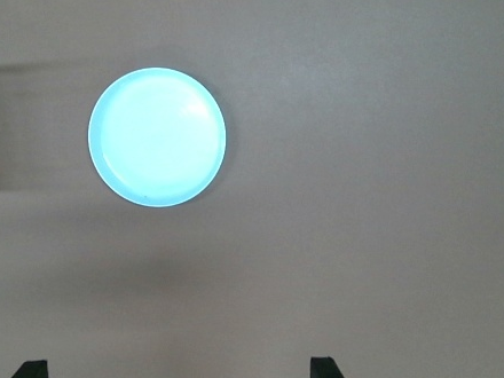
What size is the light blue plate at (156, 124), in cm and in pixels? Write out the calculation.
Physical span ≈ 18.6 cm
Edge pixels: (156, 68), (156, 206)
Span in the image = 206 - 68 = 138 px
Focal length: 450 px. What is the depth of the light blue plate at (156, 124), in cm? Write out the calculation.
Depth = focal length · physical span / span in the image = 450 · 18.6 / 138 = 60.7 cm
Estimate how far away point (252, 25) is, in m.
0.582
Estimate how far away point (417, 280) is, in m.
0.634
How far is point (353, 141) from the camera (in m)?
0.604
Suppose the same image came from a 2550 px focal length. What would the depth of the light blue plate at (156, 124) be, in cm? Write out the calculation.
Depth = focal length · physical span / span in the image = 2550 · 18.6 / 138 = 343.7 cm
